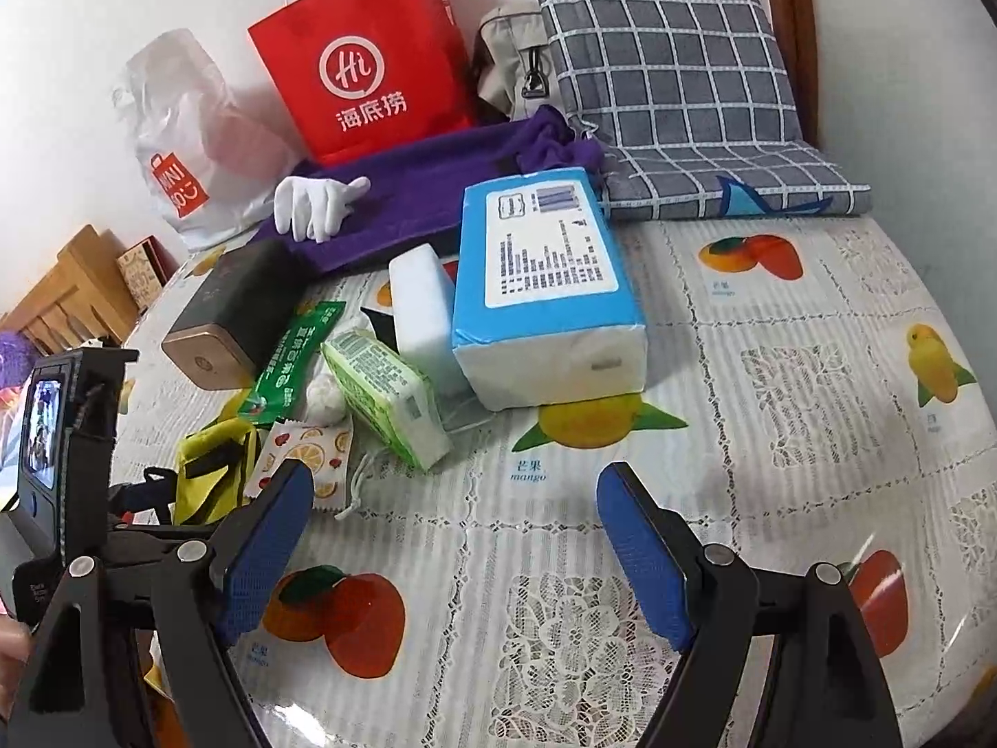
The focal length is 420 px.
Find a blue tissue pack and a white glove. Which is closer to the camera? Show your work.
Blue tissue pack: pixel (548, 324), depth ≈ 18.2 cm
White glove: pixel (311, 206), depth ≈ 42.1 cm
Compare the depths: 18.2 < 42.1
Answer: blue tissue pack
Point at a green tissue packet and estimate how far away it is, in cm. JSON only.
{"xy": [273, 395], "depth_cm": 28.5}
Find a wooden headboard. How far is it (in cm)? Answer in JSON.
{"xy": [97, 311], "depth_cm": 82.0}
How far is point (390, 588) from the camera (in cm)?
17.5
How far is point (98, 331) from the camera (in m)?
0.942
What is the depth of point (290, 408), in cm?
27.1
